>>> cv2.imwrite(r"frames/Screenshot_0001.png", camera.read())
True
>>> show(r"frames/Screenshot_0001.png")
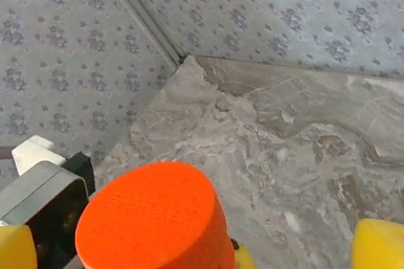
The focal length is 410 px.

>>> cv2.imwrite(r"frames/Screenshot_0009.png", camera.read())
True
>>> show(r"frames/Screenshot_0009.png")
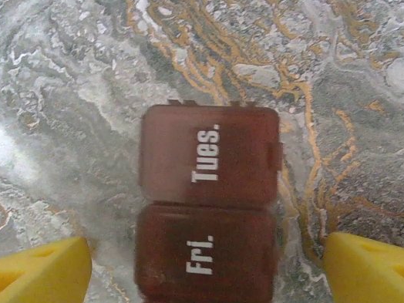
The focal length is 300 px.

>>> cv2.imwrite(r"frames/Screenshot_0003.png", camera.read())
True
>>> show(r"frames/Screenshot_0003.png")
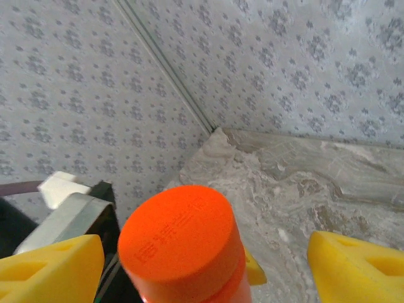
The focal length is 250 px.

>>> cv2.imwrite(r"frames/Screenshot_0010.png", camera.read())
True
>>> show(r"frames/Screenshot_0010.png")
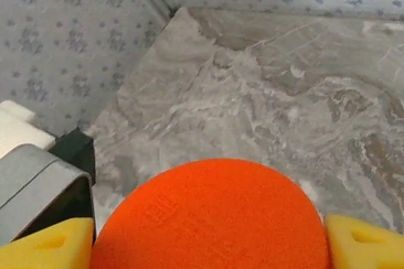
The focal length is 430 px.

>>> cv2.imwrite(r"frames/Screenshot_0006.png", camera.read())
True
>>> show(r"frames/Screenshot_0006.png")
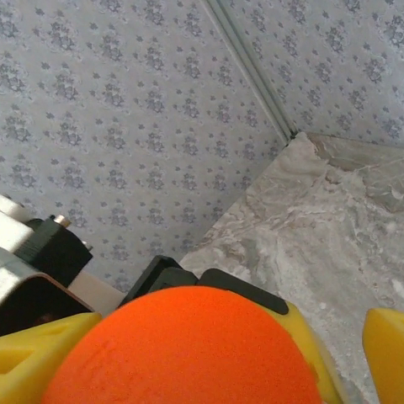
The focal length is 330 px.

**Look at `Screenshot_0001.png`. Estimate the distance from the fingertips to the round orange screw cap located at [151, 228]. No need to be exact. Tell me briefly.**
roughly 4cm

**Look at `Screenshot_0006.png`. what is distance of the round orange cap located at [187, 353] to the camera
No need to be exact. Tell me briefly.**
5cm or so.

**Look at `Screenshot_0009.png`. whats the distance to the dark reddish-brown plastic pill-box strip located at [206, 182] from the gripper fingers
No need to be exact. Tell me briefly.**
Distance is 2cm.

